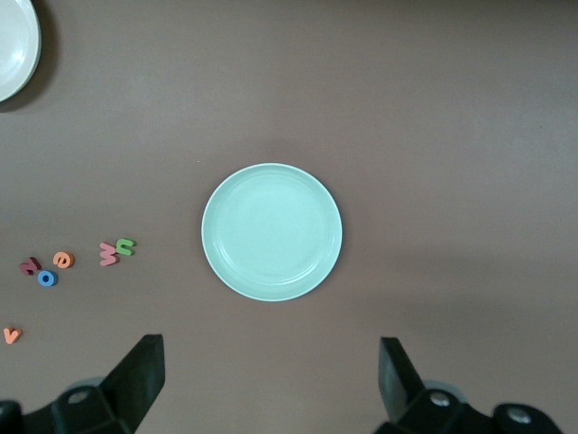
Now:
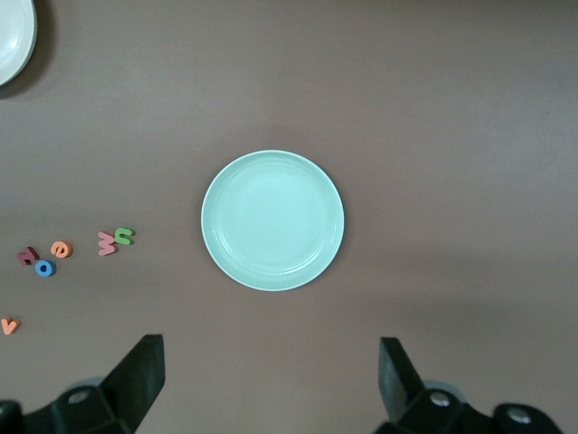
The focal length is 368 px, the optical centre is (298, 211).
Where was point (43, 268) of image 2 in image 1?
[45, 278]
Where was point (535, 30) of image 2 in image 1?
[529, 46]
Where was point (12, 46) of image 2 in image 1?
[17, 60]
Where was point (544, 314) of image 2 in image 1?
[539, 323]
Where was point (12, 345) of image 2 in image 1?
[14, 354]
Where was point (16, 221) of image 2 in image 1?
[19, 231]
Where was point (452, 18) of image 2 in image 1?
[448, 34]
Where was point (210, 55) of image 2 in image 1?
[211, 69]
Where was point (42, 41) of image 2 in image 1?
[45, 55]
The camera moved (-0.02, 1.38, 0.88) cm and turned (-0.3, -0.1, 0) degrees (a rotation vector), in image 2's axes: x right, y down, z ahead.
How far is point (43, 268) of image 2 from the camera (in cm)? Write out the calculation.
Same point in image 1: (45, 278)
Lens distortion: small
Corrected for the turn = (45, 278) rotated by (0.3, 0.1, 0) degrees = (46, 276)
Disparity in y = 276 − 268 = 8 px, too small to triangulate
Estimated depth ≈ 55.6 cm
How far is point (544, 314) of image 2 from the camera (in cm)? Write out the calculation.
Same point in image 1: (539, 323)
Lens distortion: small
Corrected for the turn = (539, 323) rotated by (0.3, 0.1, 0) degrees = (540, 321)
Disparity in y = 321 − 314 = 7 px, too small to triangulate
Estimated depth ≈ 53.7 cm
